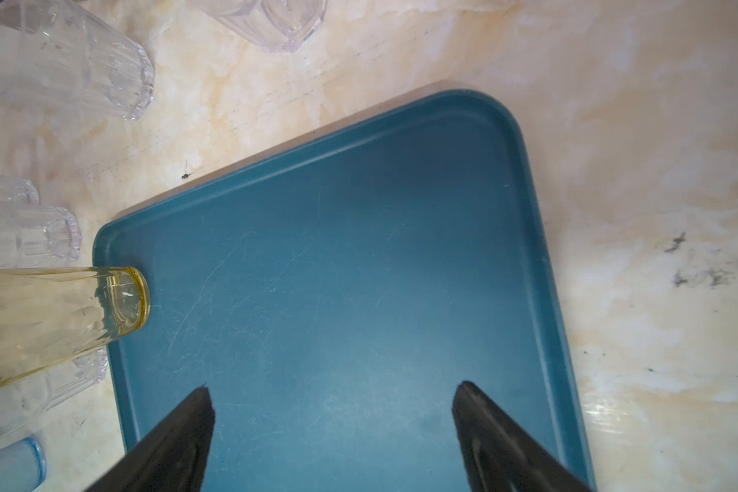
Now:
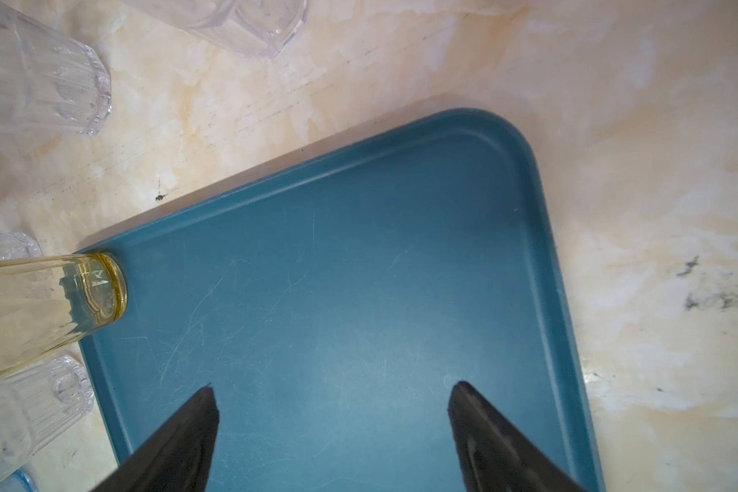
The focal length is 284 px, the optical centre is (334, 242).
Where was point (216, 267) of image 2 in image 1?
[229, 239]
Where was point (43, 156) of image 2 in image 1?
[90, 140]
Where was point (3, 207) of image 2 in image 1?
[51, 185]
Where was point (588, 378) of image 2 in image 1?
[577, 356]
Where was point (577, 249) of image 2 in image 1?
[565, 225]
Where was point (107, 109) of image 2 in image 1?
[149, 99]
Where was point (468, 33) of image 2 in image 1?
[465, 26]
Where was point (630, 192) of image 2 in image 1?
[616, 169]
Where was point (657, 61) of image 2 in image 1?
[639, 47]
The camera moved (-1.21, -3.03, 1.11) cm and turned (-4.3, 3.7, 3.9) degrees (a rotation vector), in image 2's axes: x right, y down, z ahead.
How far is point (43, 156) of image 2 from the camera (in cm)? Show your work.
In image 1: (90, 140)
Lens distortion: small, but non-square pixels can throw off triangulation
Depth by eye ~ 27.5 cm
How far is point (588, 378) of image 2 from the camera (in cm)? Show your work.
In image 1: (577, 356)
Lens distortion: small, but non-square pixels can throw off triangulation
Depth by eye ~ 14.5 cm
